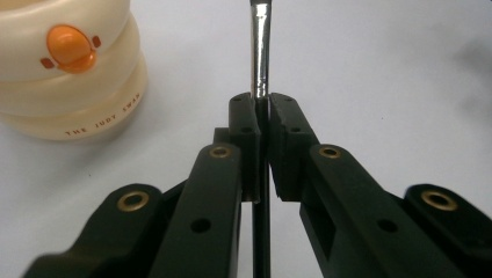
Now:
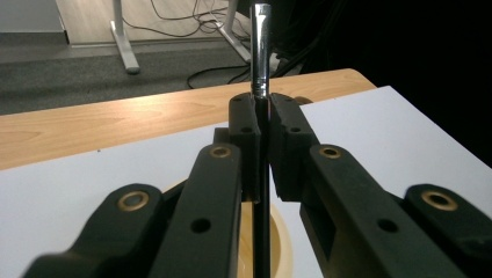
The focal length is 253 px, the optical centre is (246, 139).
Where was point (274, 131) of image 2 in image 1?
on the gripper
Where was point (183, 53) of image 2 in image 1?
out of view
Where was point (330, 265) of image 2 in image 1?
on the gripper
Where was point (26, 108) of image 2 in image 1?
out of view
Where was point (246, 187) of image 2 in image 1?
on the gripper
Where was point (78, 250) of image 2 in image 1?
on the gripper
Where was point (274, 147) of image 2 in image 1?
on the gripper
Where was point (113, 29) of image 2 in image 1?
out of view
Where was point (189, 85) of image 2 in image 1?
out of view
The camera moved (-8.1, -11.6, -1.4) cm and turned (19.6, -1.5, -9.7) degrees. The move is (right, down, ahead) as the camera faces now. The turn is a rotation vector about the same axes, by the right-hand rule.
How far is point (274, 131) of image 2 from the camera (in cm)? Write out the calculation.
Same point in image 1: it moves with the camera, so can't triangulate
Depth ≈ 10.0 cm
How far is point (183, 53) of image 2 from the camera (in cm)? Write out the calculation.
Same point in image 1: out of view, so can't triangulate
Depth ≈ 169.1 cm
